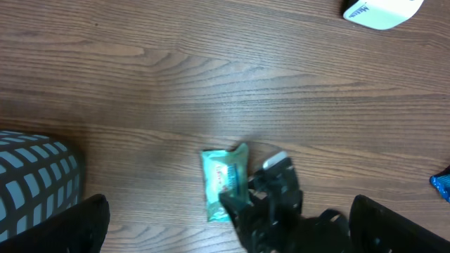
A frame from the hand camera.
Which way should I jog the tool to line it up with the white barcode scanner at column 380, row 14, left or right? right
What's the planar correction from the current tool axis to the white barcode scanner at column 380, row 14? right by 23.2 cm / up by 7.5 cm
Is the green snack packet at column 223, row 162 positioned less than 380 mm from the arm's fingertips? yes
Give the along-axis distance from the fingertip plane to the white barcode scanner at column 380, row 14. ~31.0 cm
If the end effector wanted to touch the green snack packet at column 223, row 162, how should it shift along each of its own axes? left by 0.4 cm / down by 13.4 cm / forward by 22.4 cm
